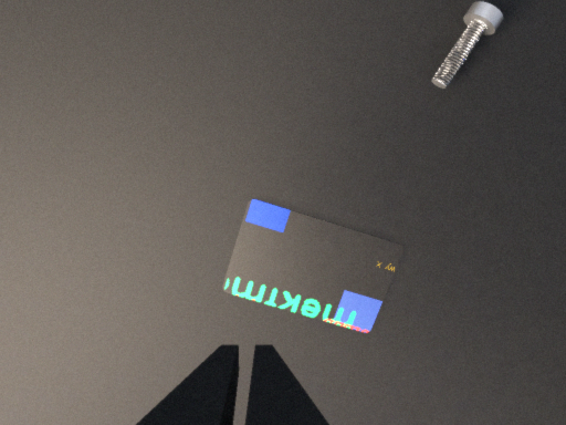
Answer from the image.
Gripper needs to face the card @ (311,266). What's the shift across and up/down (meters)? 0.029 meters to the right; 0.007 meters up
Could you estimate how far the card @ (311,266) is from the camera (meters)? 0.204 meters
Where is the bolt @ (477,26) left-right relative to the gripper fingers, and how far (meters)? 0.100 meters to the right
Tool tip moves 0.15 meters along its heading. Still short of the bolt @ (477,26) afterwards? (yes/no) no
